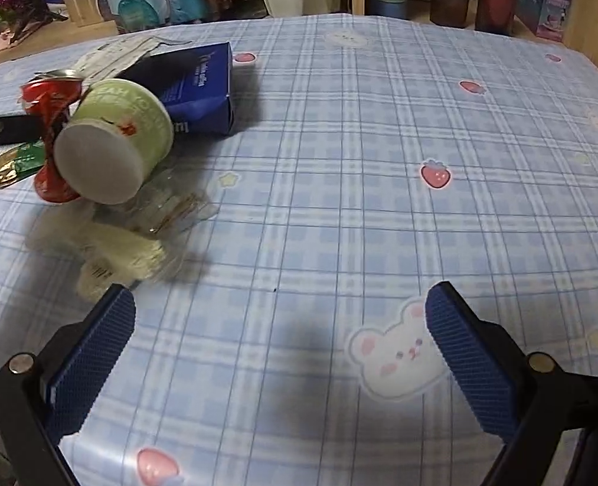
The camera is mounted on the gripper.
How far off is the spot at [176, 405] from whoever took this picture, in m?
0.179 metres.
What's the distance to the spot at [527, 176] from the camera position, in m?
0.262 metres.
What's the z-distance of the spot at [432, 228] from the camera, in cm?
23.9 centimetres.
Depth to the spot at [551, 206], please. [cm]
24.2 centimetres.
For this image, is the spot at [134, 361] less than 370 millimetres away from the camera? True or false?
True.
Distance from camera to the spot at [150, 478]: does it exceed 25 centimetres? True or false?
False.
